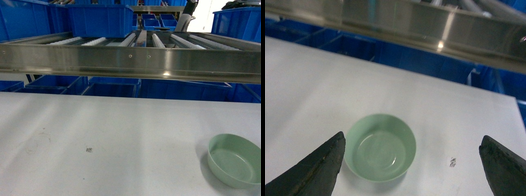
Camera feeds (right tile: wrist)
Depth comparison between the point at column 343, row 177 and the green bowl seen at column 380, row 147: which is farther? The green bowl seen at column 380, row 147.
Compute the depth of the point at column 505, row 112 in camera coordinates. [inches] 16.9in.
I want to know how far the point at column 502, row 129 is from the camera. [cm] 39.0cm.
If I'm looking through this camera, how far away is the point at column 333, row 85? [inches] 16.5in.
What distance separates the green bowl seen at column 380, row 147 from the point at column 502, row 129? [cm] 29.3cm.
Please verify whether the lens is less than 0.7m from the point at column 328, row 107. Yes.
